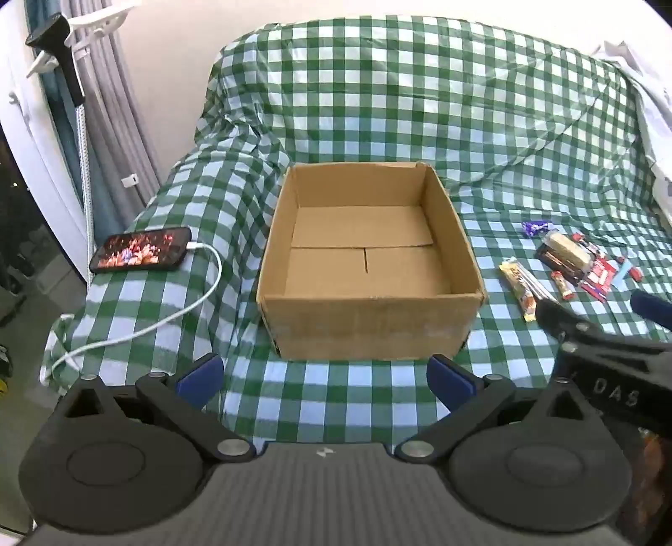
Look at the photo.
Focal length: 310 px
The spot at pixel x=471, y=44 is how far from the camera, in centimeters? I'd say 48.7 cm.
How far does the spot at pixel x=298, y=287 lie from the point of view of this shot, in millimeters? The depth is 503 mm.
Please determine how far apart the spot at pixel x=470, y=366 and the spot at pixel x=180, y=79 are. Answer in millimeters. 981 mm or so.
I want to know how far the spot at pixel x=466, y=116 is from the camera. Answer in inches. Close to 23.0 in.
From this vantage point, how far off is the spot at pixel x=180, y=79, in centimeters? About 68.8 cm from the camera.
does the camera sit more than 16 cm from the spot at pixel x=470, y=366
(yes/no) yes
